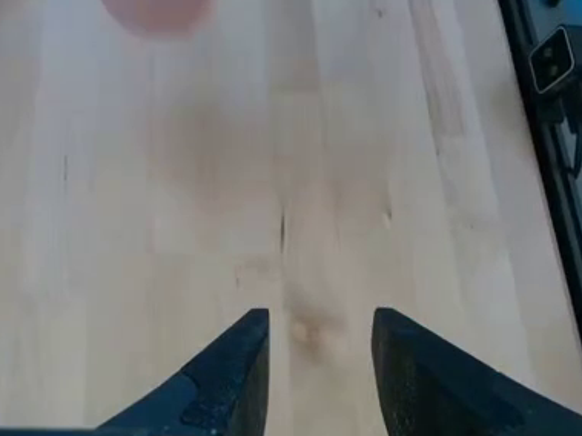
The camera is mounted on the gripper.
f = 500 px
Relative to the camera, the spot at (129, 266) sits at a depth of 358 millimeters.
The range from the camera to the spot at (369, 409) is 351 millimeters.
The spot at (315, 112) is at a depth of 426 millimeters.
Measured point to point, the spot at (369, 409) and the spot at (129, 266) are 201 millimeters apart.
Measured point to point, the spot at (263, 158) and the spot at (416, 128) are 138 millimeters apart.
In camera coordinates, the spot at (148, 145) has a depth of 392 millimeters.
